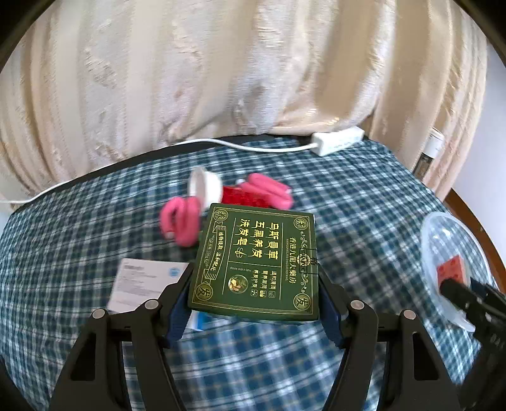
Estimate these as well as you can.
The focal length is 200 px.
The width of the dark green box is 6 cm.
The distance from the camera to the dark green box comes out to 10 cm.
Comparing the power strip with the white card, the nearer to the camera is the white card.
Relative to the camera, the checked tablecloth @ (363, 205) sits at a depth of 28 cm.
The range from the camera to the white cap is 23 cm.
